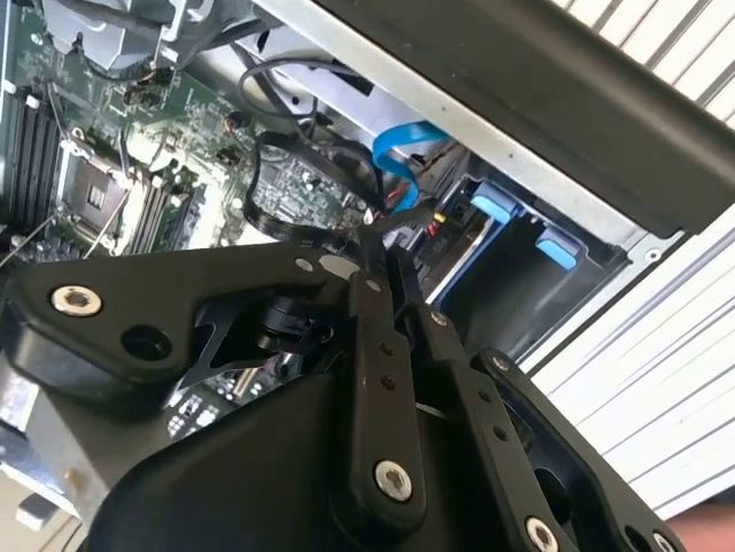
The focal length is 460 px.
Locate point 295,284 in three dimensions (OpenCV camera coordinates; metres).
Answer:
(-0.016, 0.002, 0.105)

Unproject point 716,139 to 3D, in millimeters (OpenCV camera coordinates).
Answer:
(112, -43, 144)

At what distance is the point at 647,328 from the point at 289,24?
12.89 inches

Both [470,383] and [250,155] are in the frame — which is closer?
[470,383]

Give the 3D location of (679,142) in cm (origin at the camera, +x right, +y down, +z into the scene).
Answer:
(10.0, -4.2, 14.4)

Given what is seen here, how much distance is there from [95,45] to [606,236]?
27.8cm

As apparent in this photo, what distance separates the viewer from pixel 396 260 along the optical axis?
154 mm

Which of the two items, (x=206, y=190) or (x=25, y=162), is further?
(x=25, y=162)

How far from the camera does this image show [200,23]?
192 mm

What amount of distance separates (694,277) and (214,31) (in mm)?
339

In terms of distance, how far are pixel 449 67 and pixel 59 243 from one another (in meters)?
0.43

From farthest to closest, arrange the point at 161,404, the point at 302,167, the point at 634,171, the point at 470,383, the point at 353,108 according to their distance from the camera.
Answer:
1. the point at 302,167
2. the point at 353,108
3. the point at 634,171
4. the point at 470,383
5. the point at 161,404

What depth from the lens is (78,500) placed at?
63 mm

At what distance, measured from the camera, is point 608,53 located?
143mm

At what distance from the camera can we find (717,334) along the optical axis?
0.33 metres

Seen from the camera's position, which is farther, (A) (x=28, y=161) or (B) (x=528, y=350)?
(A) (x=28, y=161)

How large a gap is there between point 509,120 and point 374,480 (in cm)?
12.8

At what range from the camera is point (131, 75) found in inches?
13.38

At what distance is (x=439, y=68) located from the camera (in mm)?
150

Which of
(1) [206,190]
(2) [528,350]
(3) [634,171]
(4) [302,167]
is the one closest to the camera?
(3) [634,171]

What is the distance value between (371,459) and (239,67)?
33.3 centimetres

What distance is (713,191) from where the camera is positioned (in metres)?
0.15

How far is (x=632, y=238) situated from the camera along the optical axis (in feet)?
0.52
